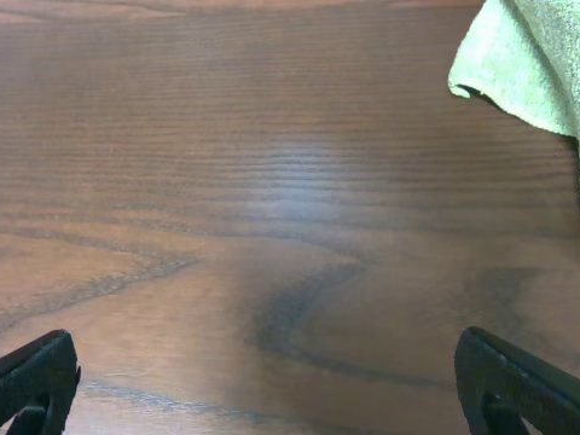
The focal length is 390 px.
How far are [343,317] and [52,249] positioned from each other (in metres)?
0.150

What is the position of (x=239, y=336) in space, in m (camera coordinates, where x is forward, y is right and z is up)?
(0.174, -0.023, -0.053)

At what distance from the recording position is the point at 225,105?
9.08 inches

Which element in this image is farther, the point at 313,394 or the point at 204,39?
the point at 204,39

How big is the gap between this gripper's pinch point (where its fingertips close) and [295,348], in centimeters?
8.2

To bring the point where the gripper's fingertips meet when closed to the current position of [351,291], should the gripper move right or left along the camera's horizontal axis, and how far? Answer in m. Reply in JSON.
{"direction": "right", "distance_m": 0.035}

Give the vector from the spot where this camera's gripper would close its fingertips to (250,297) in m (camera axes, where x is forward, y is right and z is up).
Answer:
(0.087, -0.011, -0.003)

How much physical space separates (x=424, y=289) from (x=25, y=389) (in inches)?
6.20

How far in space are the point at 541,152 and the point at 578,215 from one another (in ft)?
0.121

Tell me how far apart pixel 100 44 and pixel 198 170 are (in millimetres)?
130

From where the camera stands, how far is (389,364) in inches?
6.67

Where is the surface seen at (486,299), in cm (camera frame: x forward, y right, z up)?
(18.1, 8.7, -3.6)

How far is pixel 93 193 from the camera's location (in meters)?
0.207

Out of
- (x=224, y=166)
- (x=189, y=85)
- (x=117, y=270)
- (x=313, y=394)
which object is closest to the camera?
(x=313, y=394)

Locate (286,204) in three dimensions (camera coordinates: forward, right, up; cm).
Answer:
(20.2, -0.2, 0.7)

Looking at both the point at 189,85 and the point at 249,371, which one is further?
the point at 189,85

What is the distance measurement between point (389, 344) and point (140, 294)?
11.6 centimetres

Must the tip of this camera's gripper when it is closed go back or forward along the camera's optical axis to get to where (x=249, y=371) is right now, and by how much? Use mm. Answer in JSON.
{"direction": "forward", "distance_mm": 73}

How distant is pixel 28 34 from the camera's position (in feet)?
0.861

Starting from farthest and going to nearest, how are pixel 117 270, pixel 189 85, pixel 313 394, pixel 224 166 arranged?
pixel 189 85, pixel 224 166, pixel 117 270, pixel 313 394

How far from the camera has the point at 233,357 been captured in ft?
0.560

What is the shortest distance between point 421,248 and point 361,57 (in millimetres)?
126

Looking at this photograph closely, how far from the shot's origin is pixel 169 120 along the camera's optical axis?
22.7 cm

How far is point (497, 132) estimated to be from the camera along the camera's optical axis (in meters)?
0.219

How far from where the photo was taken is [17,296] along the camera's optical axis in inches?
7.19

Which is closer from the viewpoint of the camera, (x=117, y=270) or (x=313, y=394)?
(x=313, y=394)

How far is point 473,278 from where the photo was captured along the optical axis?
0.607 feet
